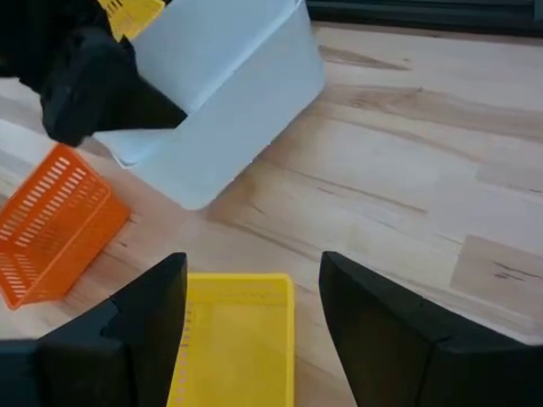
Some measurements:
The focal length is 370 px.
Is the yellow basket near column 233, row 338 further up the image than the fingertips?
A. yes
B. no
B. no
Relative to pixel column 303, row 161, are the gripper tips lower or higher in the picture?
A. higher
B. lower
B. lower
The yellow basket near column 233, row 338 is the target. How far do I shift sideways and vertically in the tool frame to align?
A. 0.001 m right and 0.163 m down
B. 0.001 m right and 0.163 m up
A. 0.001 m right and 0.163 m down
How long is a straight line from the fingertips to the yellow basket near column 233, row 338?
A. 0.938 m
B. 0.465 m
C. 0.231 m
C. 0.231 m
